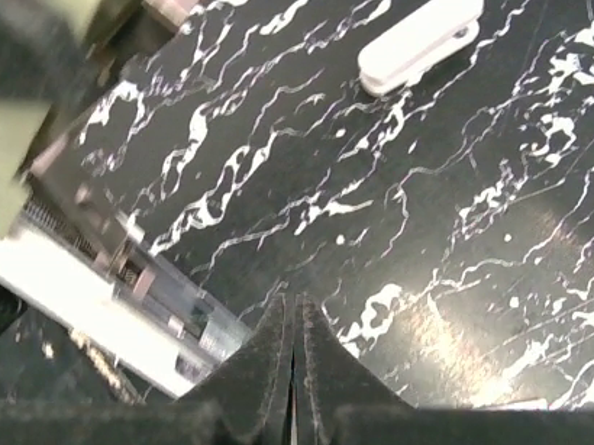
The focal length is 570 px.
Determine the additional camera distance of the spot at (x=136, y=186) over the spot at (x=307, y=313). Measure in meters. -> 0.350
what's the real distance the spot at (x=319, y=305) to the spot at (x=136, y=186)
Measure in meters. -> 0.186
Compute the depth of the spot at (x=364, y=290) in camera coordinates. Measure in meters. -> 0.430
